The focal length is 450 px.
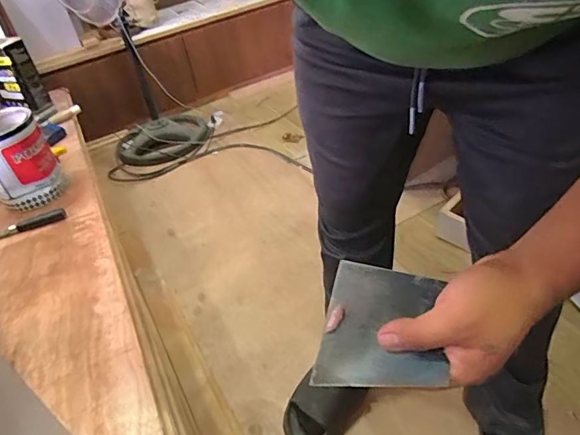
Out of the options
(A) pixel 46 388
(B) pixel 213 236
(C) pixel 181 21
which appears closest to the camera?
(A) pixel 46 388

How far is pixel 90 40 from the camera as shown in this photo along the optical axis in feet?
5.902

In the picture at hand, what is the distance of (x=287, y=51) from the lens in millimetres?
2158

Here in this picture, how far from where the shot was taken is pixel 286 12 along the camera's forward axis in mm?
2140

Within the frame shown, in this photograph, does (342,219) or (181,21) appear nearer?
(342,219)

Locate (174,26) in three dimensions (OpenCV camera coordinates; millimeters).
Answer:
(-521, -860, 1977)

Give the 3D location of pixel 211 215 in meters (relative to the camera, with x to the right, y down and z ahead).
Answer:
(-0.271, -0.006, 1.522)

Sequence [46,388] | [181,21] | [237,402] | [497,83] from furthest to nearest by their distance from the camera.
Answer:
[181,21], [237,402], [46,388], [497,83]

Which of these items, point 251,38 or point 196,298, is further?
point 251,38

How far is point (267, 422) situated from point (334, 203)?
51.4 cm

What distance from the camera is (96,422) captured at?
0.617 m

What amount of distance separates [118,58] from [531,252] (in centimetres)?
202.0

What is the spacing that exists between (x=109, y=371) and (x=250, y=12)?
1865 mm

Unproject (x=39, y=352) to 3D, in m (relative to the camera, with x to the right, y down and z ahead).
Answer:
(-0.421, 0.228, 0.725)

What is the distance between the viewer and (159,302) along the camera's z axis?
117.9 centimetres

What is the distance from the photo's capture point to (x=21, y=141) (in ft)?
3.219

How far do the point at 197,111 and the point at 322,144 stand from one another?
1.544 m

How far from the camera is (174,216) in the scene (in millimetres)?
1518

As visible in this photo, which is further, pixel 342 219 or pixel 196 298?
pixel 196 298

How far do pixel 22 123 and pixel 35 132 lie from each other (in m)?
0.035

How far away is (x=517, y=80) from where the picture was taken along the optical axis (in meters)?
0.495

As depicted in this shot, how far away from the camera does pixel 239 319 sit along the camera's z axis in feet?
3.767

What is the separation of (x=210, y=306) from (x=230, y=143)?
83.7cm
